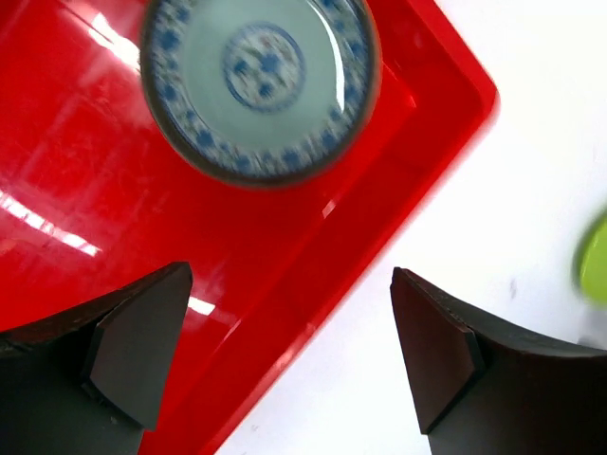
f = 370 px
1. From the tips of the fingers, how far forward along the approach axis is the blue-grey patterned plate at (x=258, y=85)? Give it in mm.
145
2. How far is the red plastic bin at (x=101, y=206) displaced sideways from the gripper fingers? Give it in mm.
left by 145
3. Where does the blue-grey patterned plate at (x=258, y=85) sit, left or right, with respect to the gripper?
left
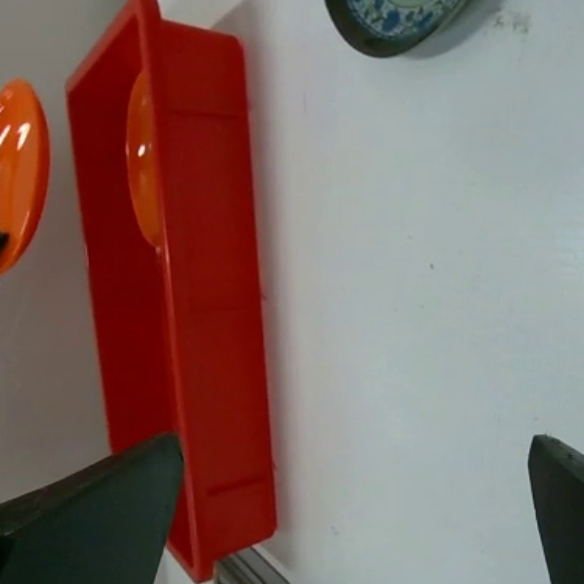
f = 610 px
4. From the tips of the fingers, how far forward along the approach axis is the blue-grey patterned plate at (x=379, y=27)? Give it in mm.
251
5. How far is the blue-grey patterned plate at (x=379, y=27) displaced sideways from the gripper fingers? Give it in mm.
right by 5
